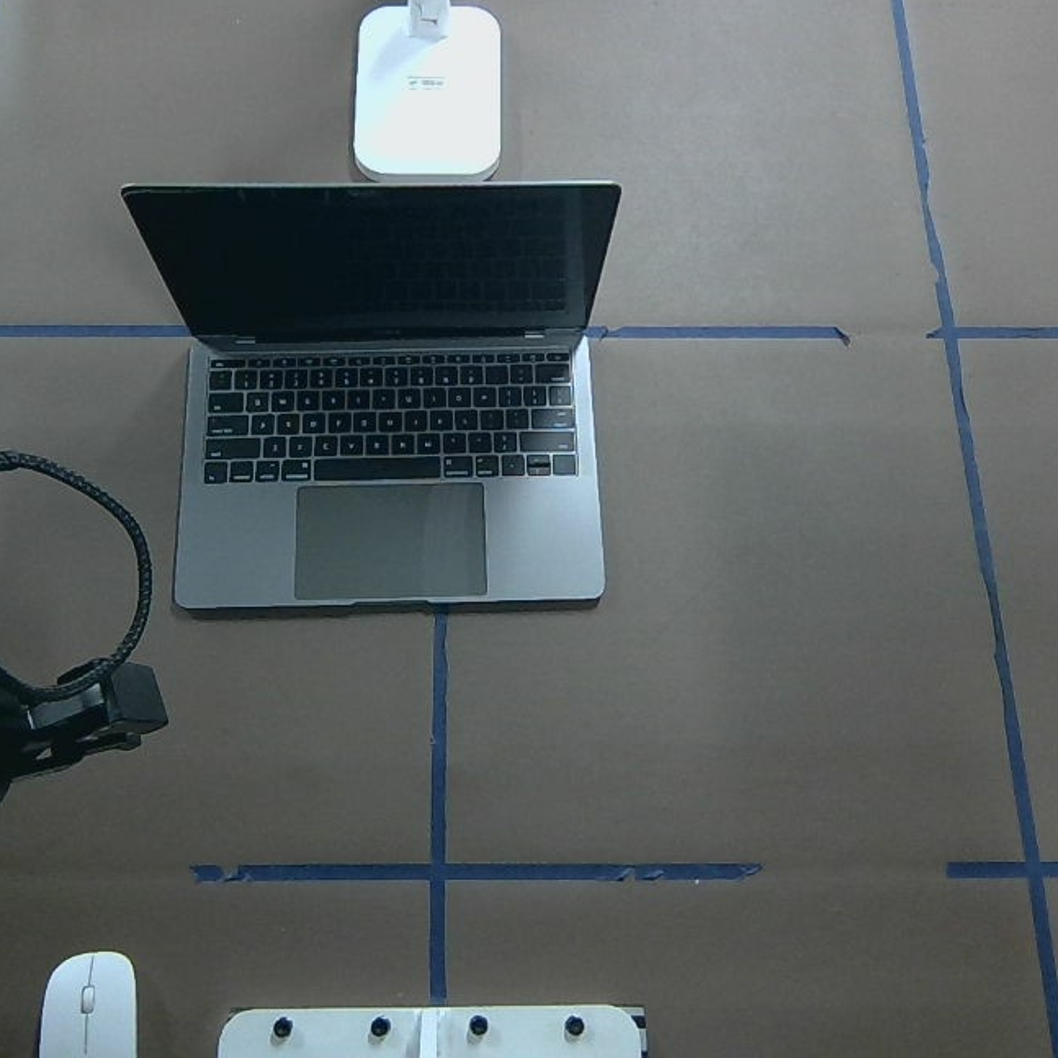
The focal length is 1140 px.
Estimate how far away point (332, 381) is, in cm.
87.2
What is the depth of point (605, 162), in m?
0.954
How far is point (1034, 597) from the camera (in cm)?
82.6
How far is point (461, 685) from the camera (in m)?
0.797
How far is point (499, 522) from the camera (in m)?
0.834
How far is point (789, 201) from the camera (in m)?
0.942
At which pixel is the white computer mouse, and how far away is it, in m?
(90, 998), 0.707 m
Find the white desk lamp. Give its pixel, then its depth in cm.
(427, 71), 96.1 cm
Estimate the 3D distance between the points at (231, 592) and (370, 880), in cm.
21.9
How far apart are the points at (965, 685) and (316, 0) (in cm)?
77.6
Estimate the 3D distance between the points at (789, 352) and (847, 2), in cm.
36.1
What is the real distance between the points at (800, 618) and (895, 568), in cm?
8.0
